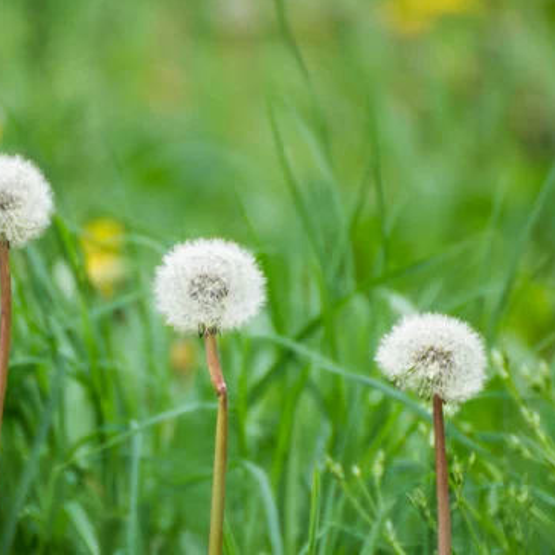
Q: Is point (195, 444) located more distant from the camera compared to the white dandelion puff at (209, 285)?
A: Yep.
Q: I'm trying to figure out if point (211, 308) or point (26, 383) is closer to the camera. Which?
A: Point (211, 308).
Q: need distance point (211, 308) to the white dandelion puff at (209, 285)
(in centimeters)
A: 1.0 cm.
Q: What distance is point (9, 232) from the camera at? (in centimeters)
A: 69.0 cm.
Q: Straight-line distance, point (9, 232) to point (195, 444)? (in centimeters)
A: 25.6 cm.
